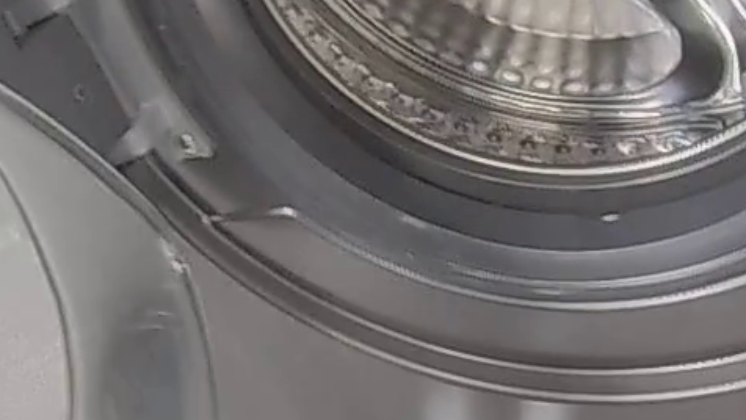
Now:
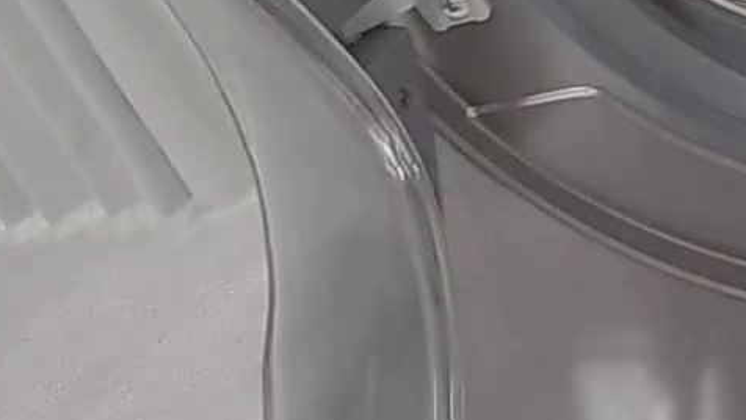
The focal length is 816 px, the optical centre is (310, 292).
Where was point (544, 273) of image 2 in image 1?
[274, 340]
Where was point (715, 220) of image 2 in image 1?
[393, 309]
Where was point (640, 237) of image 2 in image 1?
[340, 318]
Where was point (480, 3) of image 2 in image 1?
[205, 143]
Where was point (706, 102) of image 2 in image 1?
[369, 227]
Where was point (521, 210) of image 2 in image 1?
[250, 293]
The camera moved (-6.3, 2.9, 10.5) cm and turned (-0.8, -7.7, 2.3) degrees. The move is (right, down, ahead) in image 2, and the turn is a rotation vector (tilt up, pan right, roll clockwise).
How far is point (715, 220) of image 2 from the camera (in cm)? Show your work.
Match in image 1: (393, 309)
Lens distortion: too large to triangulate
Depth by eye: about 30.5 cm
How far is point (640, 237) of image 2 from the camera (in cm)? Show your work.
Match in image 1: (340, 318)
Lens distortion: too large to triangulate
Depth by eye: about 32.7 cm
